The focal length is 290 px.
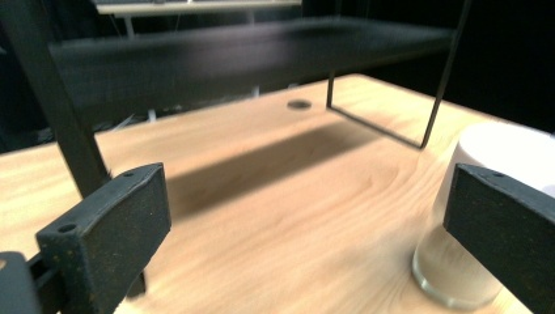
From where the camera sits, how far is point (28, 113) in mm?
1605

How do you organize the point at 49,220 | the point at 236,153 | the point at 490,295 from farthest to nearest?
the point at 236,153, the point at 49,220, the point at 490,295

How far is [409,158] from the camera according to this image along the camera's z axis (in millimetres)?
307

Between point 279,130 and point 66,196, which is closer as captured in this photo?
point 66,196

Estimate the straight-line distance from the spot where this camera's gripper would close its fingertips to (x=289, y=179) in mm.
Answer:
166

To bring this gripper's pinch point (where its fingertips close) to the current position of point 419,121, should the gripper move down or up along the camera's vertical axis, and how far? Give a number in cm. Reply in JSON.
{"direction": "up", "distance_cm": 5.8}

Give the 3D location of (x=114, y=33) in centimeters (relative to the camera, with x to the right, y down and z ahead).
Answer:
(-93.5, -71.2, 161.6)

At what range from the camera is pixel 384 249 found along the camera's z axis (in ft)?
0.67

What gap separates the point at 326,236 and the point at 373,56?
5.62 inches

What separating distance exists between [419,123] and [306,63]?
26.4cm

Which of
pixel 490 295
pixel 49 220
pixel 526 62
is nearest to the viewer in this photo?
pixel 490 295

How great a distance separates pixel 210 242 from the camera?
21.1 cm

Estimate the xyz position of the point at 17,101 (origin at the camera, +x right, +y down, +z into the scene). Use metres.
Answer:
(-1.381, -0.298, 1.498)

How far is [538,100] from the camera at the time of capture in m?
0.87

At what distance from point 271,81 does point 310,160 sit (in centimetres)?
15.0

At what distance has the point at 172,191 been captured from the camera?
26.5 cm

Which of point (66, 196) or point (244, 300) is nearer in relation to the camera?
point (244, 300)

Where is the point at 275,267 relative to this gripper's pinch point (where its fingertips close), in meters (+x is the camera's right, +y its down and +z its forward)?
(-0.011, 0.067, 0.079)

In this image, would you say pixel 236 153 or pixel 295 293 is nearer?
pixel 295 293

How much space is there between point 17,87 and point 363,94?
1.87 meters

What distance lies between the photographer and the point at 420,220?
230mm

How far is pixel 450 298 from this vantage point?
17.1cm

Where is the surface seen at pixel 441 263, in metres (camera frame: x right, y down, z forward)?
(0.098, 0.064, 0.169)

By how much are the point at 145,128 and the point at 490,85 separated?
110.5cm

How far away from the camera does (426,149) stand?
32.0 cm

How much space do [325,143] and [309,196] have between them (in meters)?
0.11

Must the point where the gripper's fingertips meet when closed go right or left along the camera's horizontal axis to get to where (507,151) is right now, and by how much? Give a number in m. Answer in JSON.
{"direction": "right", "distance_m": 0.103}
